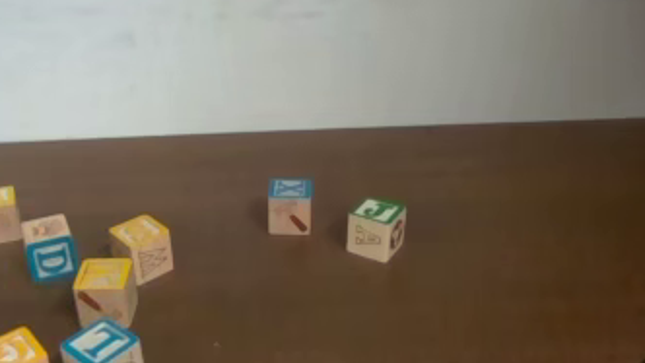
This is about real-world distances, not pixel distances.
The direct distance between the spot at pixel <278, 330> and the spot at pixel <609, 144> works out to 0.427 m.
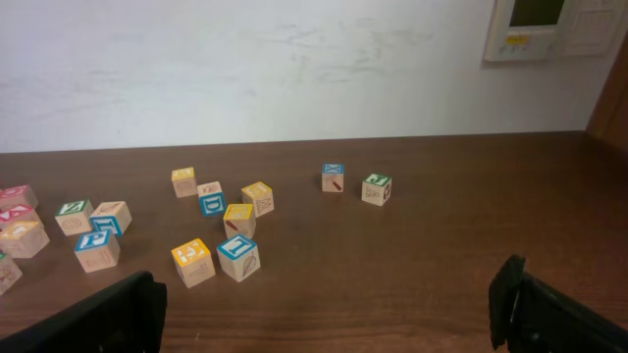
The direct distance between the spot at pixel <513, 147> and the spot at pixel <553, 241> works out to 0.286 m.
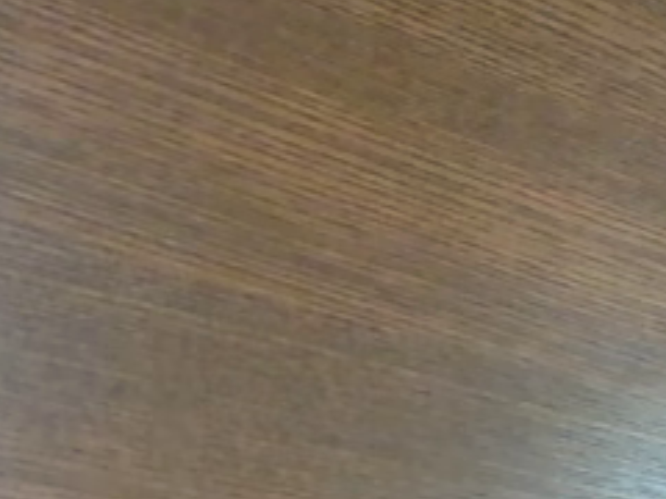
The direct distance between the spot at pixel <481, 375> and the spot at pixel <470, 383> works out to 0.004 m.
